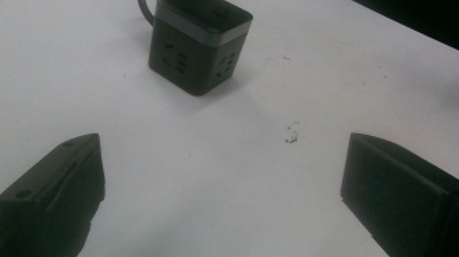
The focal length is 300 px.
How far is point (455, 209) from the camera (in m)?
0.062
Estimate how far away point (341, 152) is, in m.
0.233
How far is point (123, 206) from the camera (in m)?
0.161
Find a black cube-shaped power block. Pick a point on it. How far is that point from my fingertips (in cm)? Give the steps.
Where the fingertips would meet: at (219, 150), depth ~ 11.4 cm
Black cube-shaped power block: at (202, 24), depth ~ 20.7 cm
Ahead = object depth - fingertip depth = 20.7 - 11.4 = 9.3 cm
Right of the fingertips ~ -0.4 cm
Down from the fingertips ~ -8.1 cm
Total distance = sqrt(ahead**2 + right**2 + down**2) = sqrt(9.3**2 + (-0.4)**2 + (-8.1)**2) = 12.3 cm
